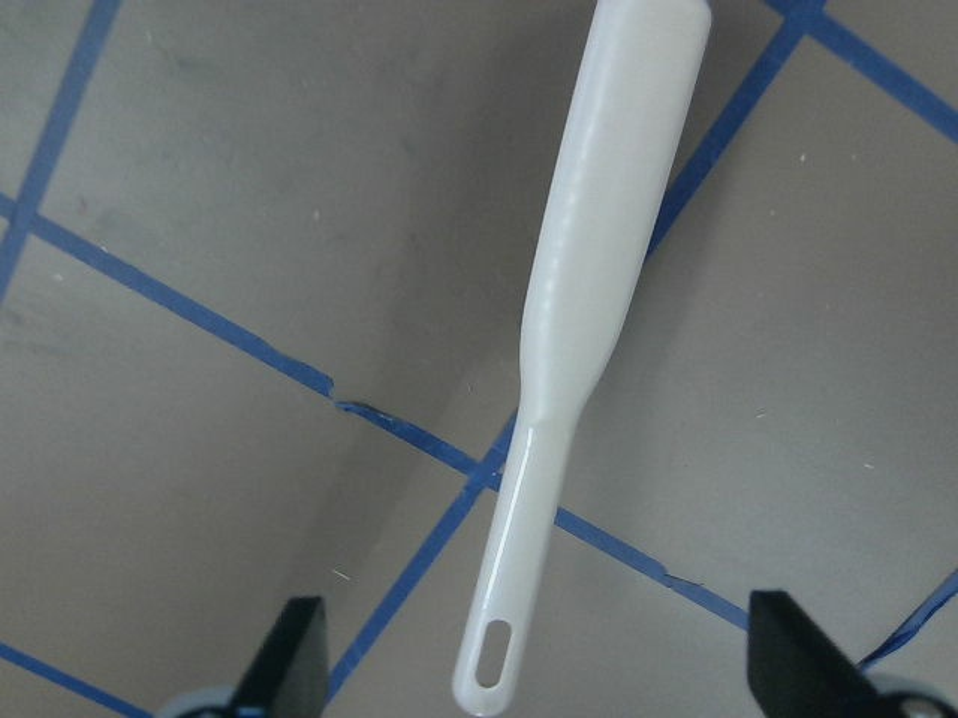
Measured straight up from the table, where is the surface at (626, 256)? 0.054 m.
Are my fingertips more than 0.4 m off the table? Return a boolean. False.
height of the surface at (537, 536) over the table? 0.067 m.
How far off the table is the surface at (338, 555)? 0.000 m.
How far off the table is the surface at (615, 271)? 0.054 m.
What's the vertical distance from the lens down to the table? 0.298 m.
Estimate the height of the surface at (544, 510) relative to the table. 0.064 m.
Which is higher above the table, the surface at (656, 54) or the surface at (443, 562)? The surface at (656, 54).
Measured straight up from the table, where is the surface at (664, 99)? 0.057 m.
